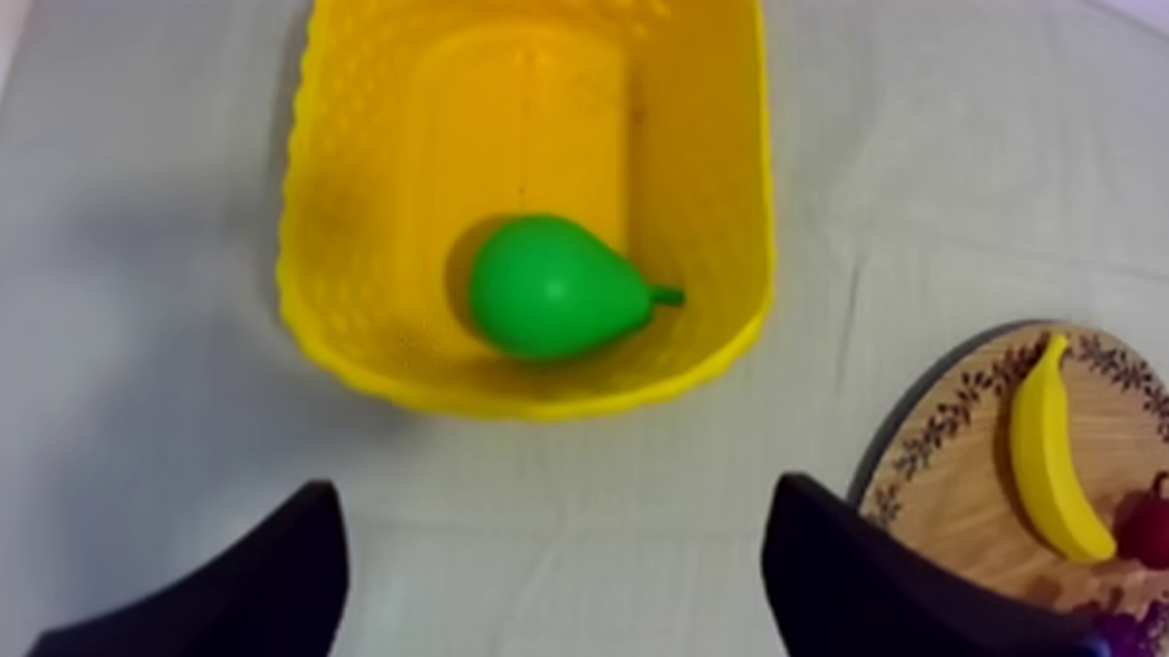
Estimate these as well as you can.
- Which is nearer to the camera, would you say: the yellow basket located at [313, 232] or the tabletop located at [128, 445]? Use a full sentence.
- Of the tabletop located at [128, 445] and the yellow basket located at [313, 232], the one nearer the lens is the yellow basket.
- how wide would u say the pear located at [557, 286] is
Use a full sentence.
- Width-wise, the pear located at [557, 286] comes in at 7.7 cm.
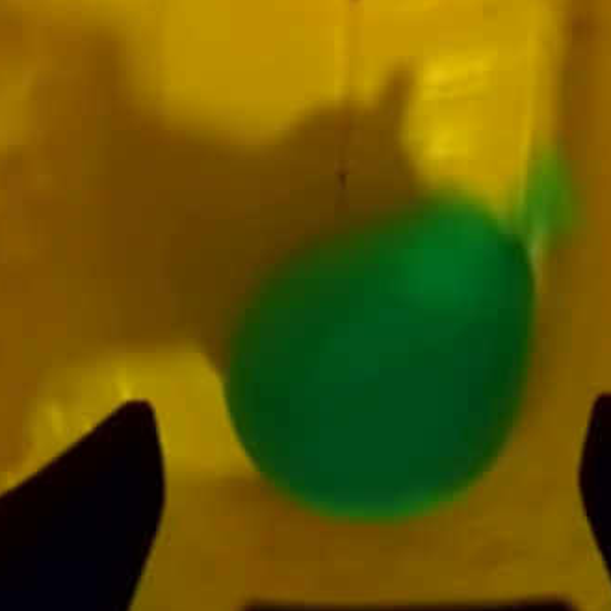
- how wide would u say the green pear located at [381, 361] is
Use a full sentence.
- Width-wise, the green pear located at [381, 361] comes in at 8.8 cm.
